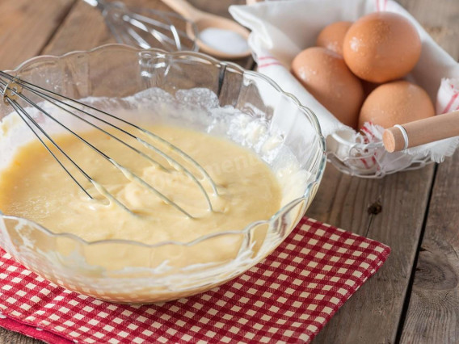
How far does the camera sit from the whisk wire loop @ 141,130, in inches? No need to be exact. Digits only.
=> 23
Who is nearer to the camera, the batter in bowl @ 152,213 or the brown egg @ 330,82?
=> batter in bowl
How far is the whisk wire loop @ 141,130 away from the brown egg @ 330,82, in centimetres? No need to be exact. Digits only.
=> 15
